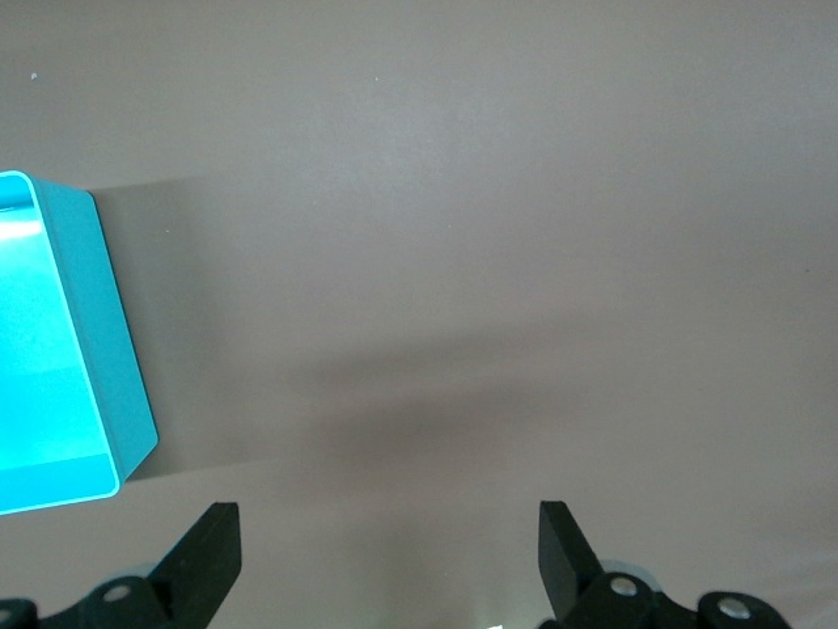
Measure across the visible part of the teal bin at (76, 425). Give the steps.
True size ≈ 32.2 cm
Edge pixels: (78, 190), (78, 501)
Apparent size = 501 - 190 = 311 px
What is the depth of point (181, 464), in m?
0.619
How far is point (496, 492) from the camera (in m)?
0.637
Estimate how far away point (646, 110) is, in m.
0.551
